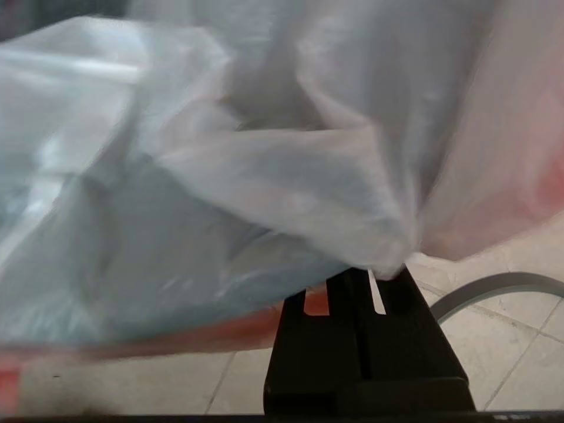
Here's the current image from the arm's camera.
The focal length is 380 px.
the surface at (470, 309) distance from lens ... 15.3 inches
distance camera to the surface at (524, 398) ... 16.7 inches
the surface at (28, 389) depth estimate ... 16.4 inches
